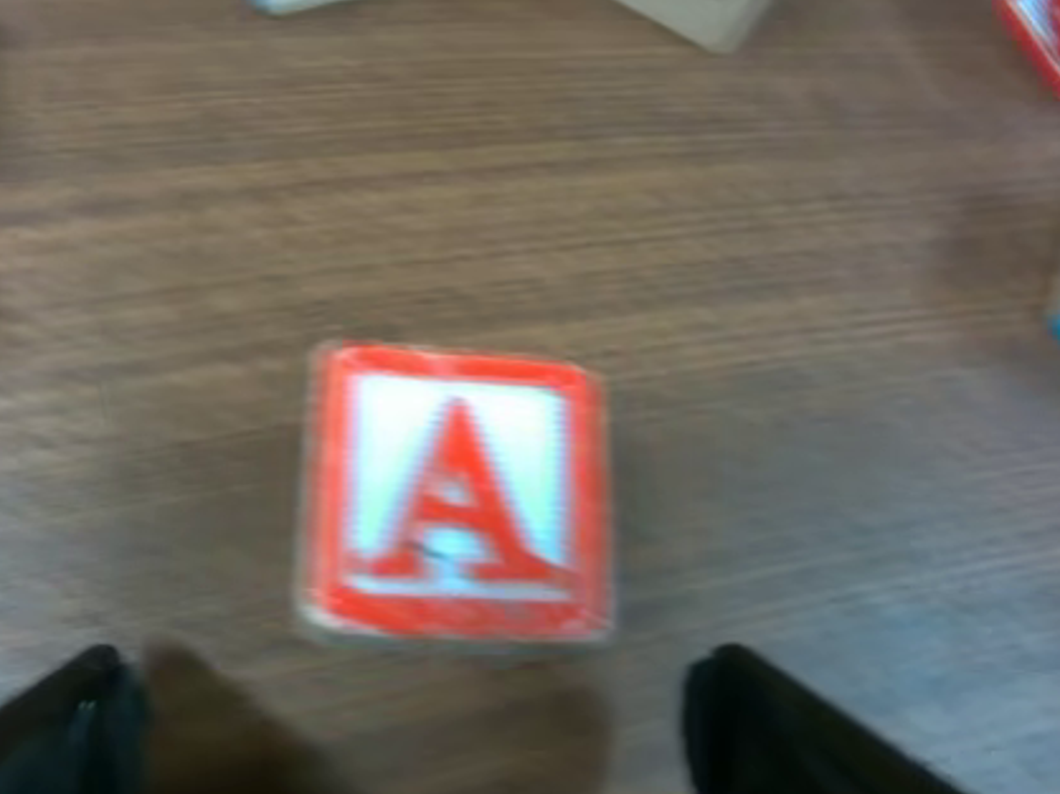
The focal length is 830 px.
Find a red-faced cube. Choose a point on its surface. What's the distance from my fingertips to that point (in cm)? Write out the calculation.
Where the fingertips would meet: pixel (416, 689), depth ~ 9.5 cm
Red-faced cube: pixel (455, 549), depth ~ 8.3 cm
Forward = object depth - fingertip depth = 8.3 - 9.5 = -1.2 cm
Right of the fingertips ~ 0.4 cm
Down from the fingertips ~ -1.9 cm
Total distance = sqrt(forward**2 + right**2 + down**2) = sqrt((-1.2)**2 + 0.4**2 + (-1.9)**2) = 2.3 cm
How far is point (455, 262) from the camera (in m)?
0.130
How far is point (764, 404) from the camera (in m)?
0.129
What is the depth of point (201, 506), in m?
0.111
